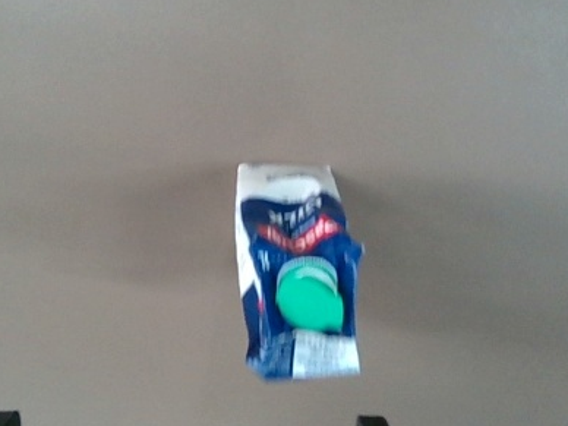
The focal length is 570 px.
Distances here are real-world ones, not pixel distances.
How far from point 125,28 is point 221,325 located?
0.870 ft

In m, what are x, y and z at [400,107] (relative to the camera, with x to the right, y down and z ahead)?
(0.090, -0.083, 0.456)

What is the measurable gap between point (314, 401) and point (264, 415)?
4.9 centimetres

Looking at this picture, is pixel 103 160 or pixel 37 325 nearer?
pixel 103 160

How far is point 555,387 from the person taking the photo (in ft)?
1.754

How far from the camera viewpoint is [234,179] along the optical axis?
1.537ft

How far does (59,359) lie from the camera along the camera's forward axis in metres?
0.514

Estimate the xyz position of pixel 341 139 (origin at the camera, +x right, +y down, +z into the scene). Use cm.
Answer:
(4.5, -5.9, 46.2)

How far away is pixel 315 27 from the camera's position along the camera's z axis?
0.436 meters

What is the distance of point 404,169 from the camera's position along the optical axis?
0.471 metres

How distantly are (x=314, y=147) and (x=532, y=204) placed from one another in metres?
0.185

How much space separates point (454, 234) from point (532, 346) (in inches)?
5.17

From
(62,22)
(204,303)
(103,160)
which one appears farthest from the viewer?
(204,303)

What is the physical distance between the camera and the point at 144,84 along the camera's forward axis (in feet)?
1.455

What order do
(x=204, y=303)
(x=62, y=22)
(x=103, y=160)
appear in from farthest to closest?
(x=204, y=303)
(x=103, y=160)
(x=62, y=22)

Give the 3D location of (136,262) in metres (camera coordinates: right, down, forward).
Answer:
(-0.129, 0.044, 0.488)

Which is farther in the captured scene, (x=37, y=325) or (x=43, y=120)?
(x=37, y=325)

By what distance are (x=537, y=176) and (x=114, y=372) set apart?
1.337ft

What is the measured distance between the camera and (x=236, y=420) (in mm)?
538

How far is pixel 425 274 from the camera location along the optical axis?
0.498 m

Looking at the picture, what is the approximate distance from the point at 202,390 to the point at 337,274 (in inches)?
11.06

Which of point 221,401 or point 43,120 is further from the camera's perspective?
point 221,401

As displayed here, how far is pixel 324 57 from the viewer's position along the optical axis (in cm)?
44.3
